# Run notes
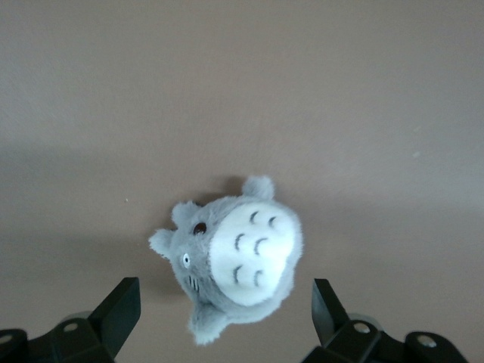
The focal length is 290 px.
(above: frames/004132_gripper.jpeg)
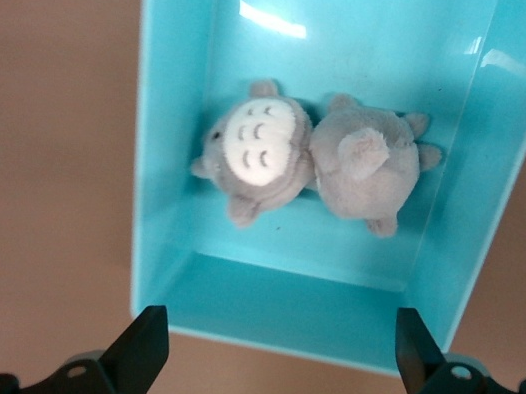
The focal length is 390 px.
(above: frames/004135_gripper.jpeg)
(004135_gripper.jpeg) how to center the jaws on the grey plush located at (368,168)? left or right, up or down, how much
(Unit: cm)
5.0 centimetres right; 6.4 centimetres up.

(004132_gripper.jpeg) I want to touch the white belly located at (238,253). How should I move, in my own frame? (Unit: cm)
0.7 centimetres right; 2.0 centimetres up; 1.2 centimetres forward.

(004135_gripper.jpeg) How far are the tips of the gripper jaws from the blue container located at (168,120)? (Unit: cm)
Approx. 18.4 centimetres.

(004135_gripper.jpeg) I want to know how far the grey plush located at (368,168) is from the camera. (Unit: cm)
Approx. 25.1 centimetres.

